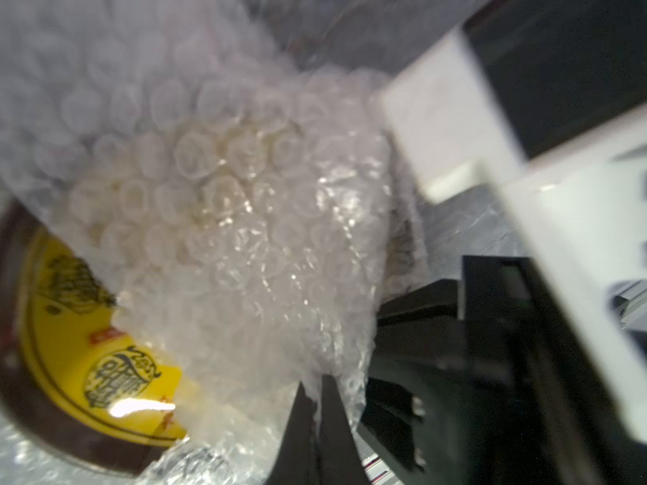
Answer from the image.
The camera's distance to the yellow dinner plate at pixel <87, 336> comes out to 3.6 in.
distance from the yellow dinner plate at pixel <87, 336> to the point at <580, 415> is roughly 5.5 in
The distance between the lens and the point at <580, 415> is 2.4 in.
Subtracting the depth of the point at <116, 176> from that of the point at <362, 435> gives 1.2 in.
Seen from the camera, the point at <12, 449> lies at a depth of 3.9 in.
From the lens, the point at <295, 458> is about 2.4 in away.
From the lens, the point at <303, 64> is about 3.7 in away.
